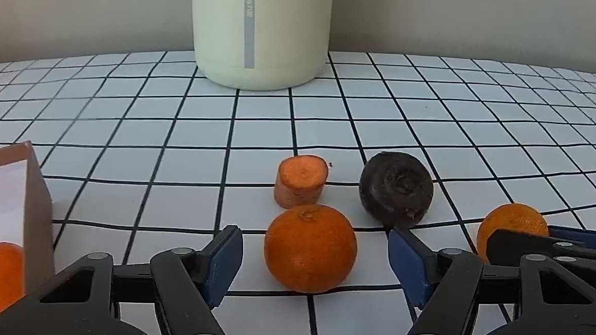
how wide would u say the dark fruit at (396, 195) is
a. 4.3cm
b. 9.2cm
a
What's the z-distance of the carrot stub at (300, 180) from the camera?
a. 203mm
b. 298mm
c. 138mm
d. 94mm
a
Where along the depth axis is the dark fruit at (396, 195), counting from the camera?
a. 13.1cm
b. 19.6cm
b
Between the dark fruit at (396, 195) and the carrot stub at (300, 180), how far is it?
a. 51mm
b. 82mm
a
